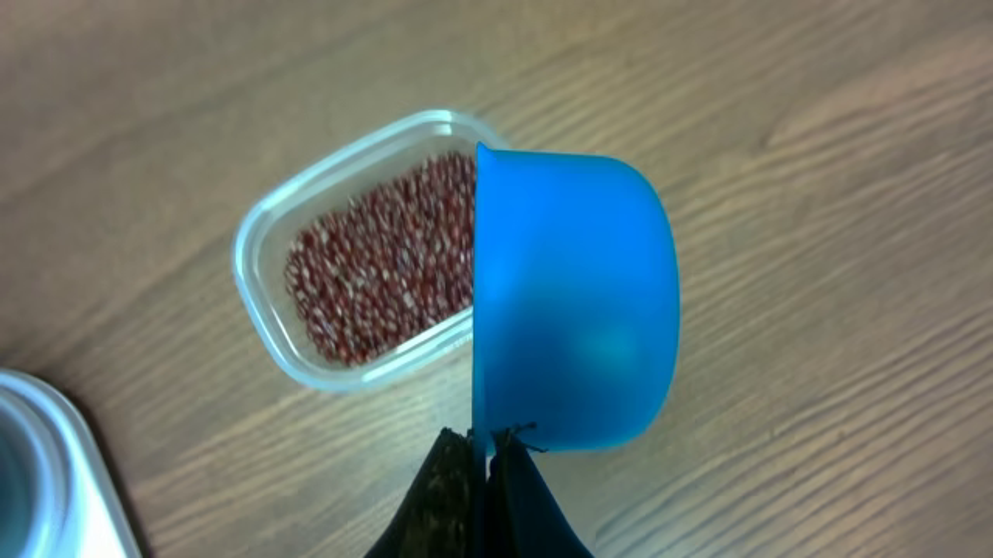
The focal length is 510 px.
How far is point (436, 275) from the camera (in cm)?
27.9
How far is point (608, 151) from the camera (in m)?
0.336
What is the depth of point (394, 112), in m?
0.342
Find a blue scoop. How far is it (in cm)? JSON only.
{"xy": [577, 276], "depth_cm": 10.2}
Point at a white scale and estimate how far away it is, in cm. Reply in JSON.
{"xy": [78, 521], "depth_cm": 29.5}
